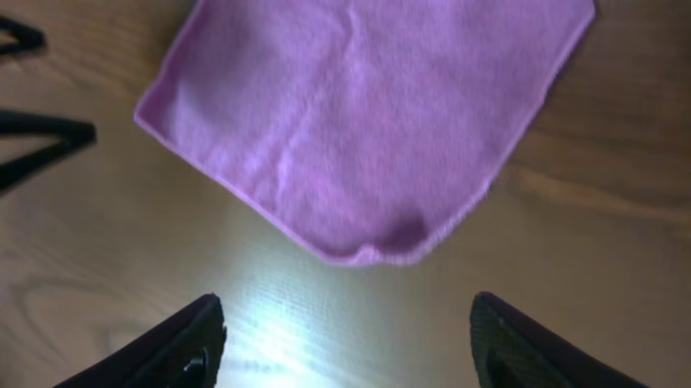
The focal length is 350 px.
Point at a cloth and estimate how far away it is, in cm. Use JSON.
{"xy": [349, 106], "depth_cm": 27.7}
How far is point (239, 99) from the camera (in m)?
0.301
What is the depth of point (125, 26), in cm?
33.7
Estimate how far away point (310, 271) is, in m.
0.276
